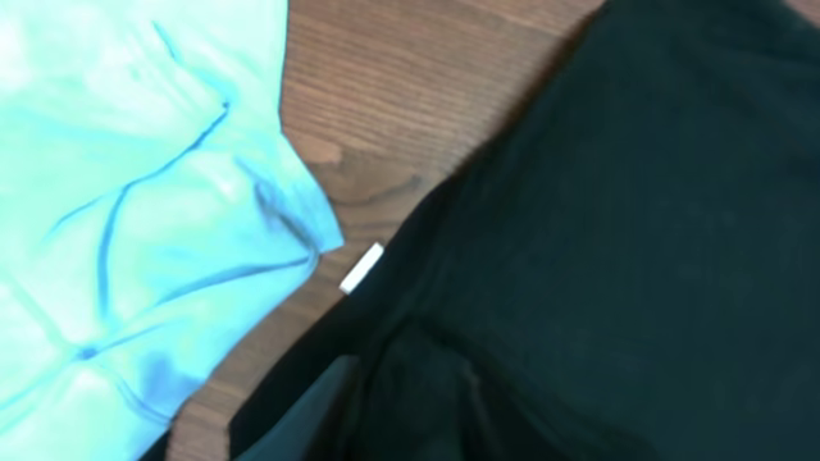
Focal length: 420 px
**How big is the sideways gap from the hand to the black cloth seen at 577,322, and which way, in centimetres? Roughly is fine. Use signs: + is right.**
8

**Measured only along the gripper's pointing direction, how far away from the fingertips is the black cloth seen at 577,322, in centimetres? Roughly is fine.**
8

